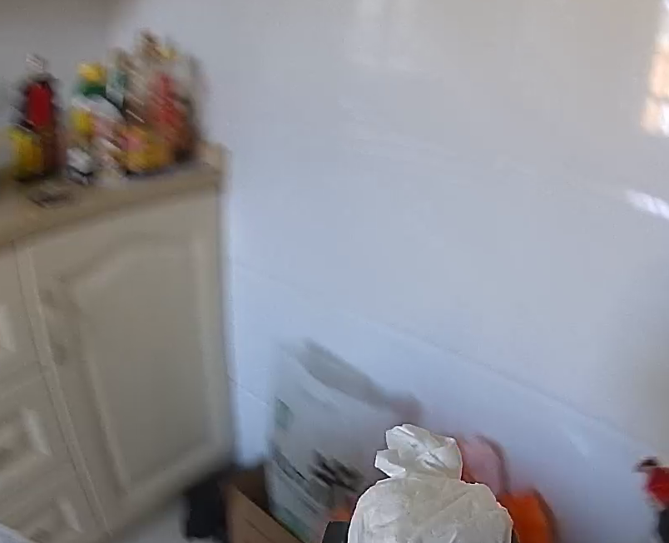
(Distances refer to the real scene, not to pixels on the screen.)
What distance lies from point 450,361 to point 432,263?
0.481 ft

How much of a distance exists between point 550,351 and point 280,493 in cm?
55.2

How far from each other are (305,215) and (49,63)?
0.844 meters

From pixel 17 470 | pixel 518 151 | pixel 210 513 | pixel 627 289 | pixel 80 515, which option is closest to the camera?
pixel 627 289

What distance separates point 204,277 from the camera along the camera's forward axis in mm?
1004

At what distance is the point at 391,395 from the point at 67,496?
0.652m

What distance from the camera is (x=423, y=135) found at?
0.683 meters

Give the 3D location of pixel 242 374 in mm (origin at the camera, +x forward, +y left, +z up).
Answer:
(1116, 203, -217)

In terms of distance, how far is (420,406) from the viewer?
0.786 metres

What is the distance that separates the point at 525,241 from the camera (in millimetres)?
618

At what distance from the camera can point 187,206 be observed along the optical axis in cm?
92.4

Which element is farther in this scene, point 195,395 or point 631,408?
point 195,395

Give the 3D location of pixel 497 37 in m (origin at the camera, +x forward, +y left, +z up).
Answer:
(0.579, -0.181, 0.301)

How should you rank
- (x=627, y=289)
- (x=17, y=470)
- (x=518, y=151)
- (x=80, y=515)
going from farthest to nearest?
(x=80, y=515) → (x=17, y=470) → (x=518, y=151) → (x=627, y=289)

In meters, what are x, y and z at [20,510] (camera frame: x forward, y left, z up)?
(0.760, 0.600, -0.380)

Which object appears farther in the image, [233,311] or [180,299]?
[233,311]

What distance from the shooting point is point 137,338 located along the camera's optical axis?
0.915 metres

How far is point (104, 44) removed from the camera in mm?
1192

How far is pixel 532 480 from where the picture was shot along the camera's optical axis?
67.9 cm

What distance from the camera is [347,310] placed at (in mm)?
853

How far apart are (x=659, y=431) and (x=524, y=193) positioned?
341 millimetres

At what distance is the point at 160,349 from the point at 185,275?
0.487 feet

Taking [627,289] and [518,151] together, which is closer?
[627,289]
